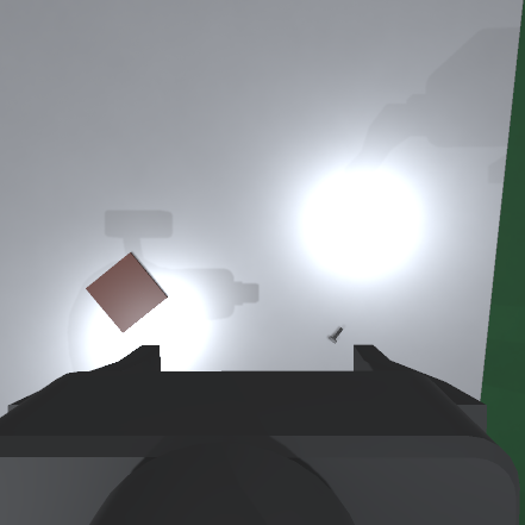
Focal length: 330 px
- tool tip to the tile at column 126, row 292 along axis: 20.2 cm.
- the spot at column 129, row 197 distance (gripper tips): 27.3 cm.
- the tile at column 126, row 292 lateral side vs the fingertips: Left.
